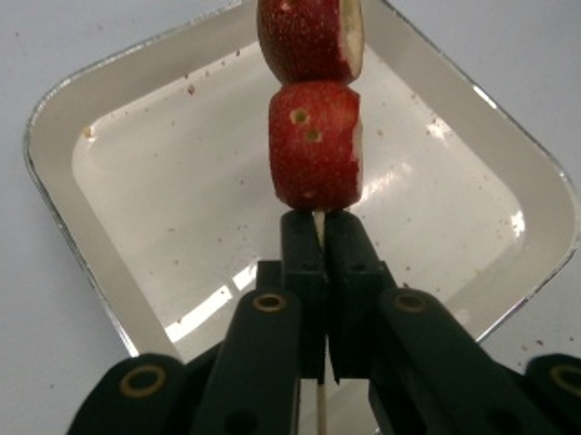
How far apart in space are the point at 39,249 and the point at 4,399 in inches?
1.84

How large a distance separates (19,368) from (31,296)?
22mm

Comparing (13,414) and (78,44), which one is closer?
(13,414)

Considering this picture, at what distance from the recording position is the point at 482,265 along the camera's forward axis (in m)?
0.14

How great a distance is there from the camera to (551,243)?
0.14 metres

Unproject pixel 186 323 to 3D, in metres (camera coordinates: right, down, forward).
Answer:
(-0.033, 0.034, 0.124)

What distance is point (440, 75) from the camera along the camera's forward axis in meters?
0.16

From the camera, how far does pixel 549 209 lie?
0.471ft

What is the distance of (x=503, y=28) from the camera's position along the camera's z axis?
0.19 metres

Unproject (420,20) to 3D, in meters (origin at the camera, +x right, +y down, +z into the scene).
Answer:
(0.062, -0.095, 0.190)

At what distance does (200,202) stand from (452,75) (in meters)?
0.11

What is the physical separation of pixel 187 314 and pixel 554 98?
182mm

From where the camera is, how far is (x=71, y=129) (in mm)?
141

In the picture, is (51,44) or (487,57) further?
(487,57)

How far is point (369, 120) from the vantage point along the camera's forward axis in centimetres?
16.1

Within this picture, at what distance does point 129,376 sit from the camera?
56 mm

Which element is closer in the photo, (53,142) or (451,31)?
(53,142)

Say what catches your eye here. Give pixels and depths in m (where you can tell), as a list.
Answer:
- tray (55,154): 0.134 m
- thin wooden skewer (320,399)
